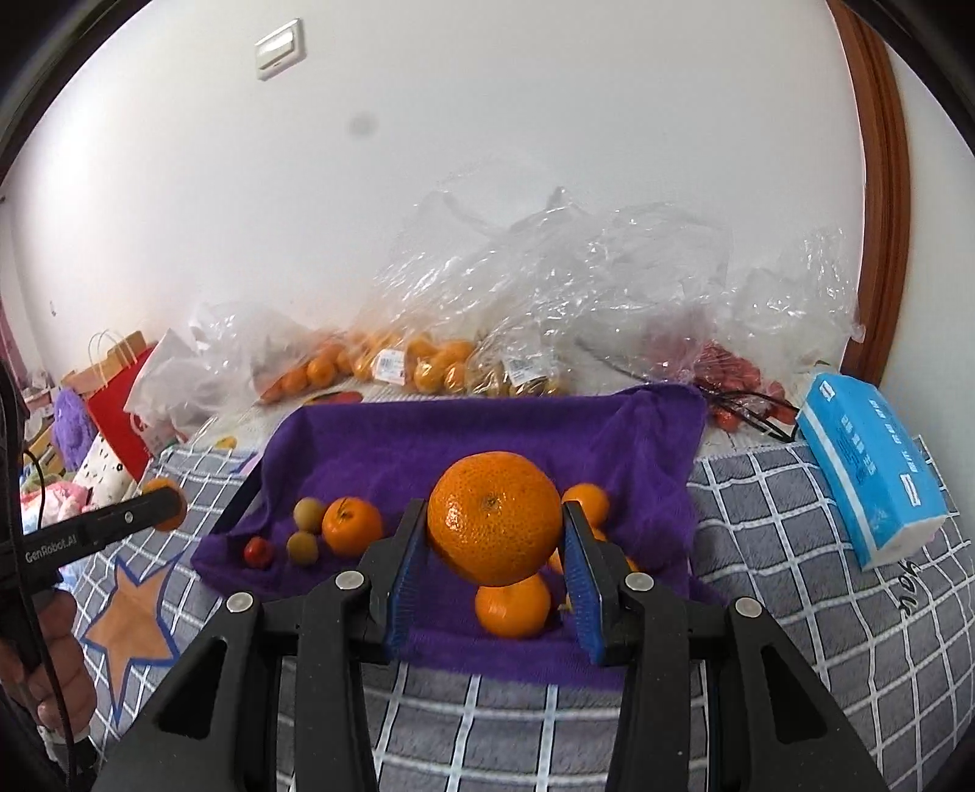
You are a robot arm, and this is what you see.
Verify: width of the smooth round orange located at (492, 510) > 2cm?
Yep
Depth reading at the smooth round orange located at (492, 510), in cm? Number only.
10.1
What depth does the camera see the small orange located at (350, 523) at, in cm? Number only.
22.5
